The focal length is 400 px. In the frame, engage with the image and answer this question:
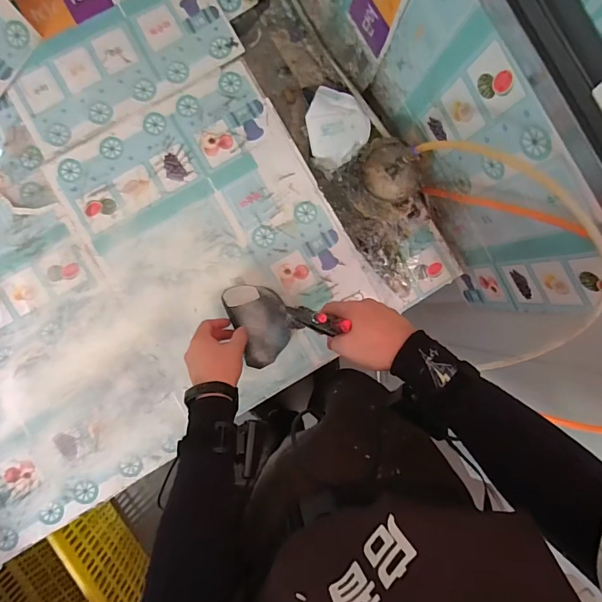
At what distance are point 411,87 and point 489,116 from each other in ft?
0.531

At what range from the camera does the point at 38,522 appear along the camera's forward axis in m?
0.672

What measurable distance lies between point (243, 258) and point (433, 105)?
375mm

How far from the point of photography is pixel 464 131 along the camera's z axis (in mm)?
539

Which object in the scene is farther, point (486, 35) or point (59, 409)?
point (59, 409)

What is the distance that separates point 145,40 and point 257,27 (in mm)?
197

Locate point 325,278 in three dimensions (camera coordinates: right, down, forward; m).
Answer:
(0.043, -0.040, 0.706)

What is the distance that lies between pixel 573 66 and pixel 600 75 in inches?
1.05

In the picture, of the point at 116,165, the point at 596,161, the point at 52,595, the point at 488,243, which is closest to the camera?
the point at 596,161

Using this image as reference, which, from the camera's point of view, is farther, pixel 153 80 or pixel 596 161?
pixel 153 80

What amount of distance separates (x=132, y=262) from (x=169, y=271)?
64 millimetres

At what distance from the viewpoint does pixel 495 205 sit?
0.570 meters

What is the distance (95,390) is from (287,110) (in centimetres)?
58.0

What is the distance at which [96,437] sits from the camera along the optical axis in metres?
0.676

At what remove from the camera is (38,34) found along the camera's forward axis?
26.75 inches

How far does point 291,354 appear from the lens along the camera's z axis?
69.4 cm

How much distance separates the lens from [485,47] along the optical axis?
0.438 m

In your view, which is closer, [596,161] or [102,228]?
[596,161]

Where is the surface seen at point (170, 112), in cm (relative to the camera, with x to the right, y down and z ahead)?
(-22.5, -32.6, 69.3)

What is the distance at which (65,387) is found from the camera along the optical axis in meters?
0.674

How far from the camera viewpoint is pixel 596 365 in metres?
0.607

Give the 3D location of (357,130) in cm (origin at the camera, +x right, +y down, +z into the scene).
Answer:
(9.6, -29.2, 68.5)

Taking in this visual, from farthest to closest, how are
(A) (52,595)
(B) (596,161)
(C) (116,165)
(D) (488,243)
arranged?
(A) (52,595) > (C) (116,165) > (D) (488,243) > (B) (596,161)
